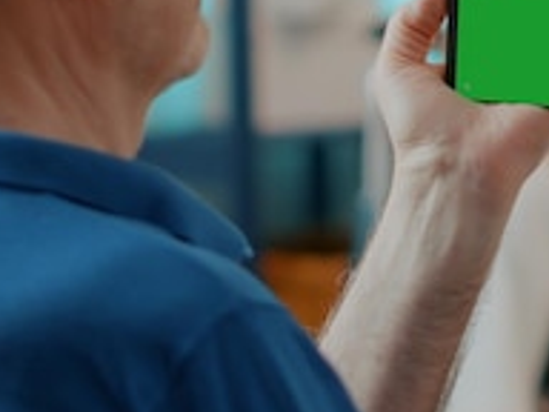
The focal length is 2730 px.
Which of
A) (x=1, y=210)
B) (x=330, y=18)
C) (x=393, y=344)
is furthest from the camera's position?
(x=330, y=18)

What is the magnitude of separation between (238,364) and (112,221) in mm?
103

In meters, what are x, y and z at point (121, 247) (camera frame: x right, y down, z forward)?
(-0.07, 0.02, 1.18)

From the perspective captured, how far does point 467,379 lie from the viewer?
3394mm

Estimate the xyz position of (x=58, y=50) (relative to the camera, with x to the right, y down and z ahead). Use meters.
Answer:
(-0.10, -0.08, 1.32)

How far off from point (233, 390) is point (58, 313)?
80mm

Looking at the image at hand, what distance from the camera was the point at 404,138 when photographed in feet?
5.50

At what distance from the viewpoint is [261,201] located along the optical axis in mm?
4240

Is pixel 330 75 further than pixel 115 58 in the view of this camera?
Yes

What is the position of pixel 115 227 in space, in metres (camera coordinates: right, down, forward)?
(-0.07, 0.01, 1.21)

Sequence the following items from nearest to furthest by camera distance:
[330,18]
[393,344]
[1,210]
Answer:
1. [1,210]
2. [393,344]
3. [330,18]

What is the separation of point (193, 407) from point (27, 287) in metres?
0.09

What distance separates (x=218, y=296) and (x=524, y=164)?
526 mm

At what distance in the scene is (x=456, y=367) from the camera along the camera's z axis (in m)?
1.59

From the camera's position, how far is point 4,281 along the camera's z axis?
118 centimetres

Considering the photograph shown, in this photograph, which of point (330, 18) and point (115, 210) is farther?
point (330, 18)

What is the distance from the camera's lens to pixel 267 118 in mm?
4096

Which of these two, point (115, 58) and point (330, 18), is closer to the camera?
point (115, 58)

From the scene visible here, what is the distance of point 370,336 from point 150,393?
457 mm

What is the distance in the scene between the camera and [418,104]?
1.68 metres

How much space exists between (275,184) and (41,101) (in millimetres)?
3252

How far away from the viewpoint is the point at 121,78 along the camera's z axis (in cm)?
136

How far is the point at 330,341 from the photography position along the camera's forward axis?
1606 mm
